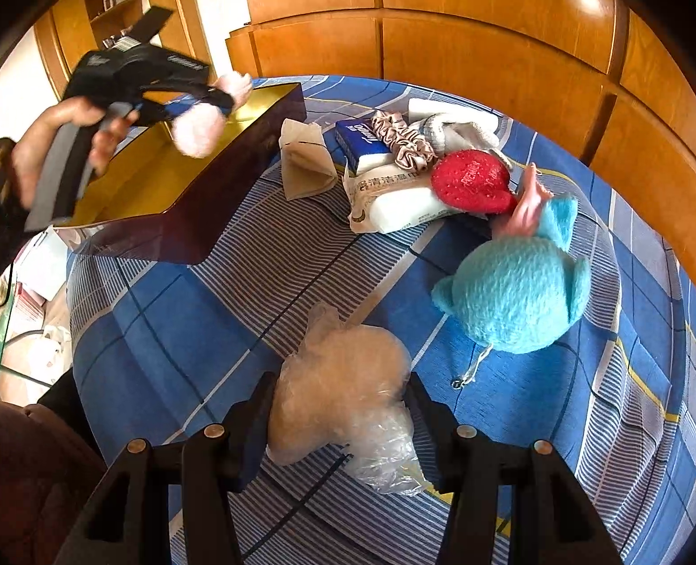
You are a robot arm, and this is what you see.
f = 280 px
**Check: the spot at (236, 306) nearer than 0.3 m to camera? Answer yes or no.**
yes

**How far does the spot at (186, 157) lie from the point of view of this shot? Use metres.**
Around 0.301 m.

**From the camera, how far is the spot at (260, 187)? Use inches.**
9.1 in.

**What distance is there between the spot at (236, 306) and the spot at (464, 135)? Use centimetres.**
Around 23.0 cm.

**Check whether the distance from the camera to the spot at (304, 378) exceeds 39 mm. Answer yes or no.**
yes

